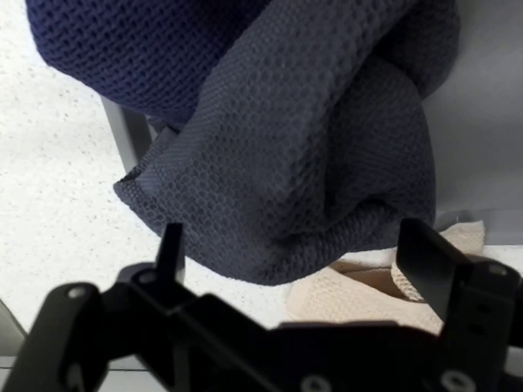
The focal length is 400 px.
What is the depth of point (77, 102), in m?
0.271
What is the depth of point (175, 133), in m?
0.247
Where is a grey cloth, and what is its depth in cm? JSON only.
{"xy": [291, 175], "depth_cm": 16.2}
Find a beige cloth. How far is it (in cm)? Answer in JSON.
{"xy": [357, 294], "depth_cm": 32.1}
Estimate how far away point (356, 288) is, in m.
0.319
